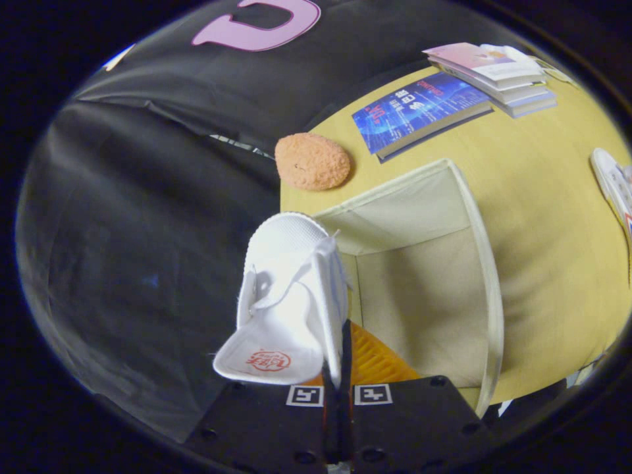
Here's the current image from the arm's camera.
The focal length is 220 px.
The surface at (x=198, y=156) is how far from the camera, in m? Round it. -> About 0.57 m.
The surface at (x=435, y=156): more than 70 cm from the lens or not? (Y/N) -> N
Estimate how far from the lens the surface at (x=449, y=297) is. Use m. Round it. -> 0.24 m from the camera.
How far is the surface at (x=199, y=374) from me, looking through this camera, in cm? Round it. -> 37 cm.
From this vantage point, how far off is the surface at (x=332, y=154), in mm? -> Estimated at 376 mm.
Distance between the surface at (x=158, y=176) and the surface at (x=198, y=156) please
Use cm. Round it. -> The distance is about 15 cm.
